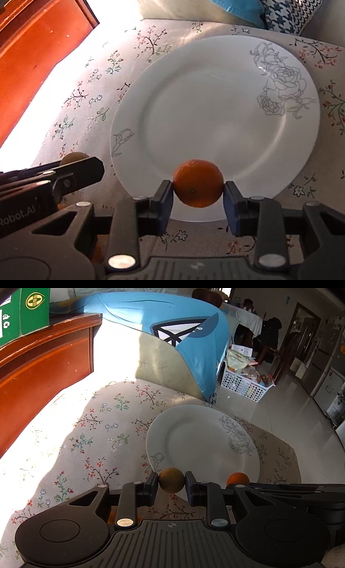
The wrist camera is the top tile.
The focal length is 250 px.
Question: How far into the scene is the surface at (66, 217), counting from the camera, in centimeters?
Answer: 8.4

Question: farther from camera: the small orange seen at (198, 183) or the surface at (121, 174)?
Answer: surface at (121, 174)

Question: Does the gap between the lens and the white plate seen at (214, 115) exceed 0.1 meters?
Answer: yes

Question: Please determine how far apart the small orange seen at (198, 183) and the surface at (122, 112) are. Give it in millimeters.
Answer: 162

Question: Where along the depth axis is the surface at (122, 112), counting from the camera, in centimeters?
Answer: 27.6

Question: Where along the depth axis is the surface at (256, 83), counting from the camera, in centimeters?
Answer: 23.6

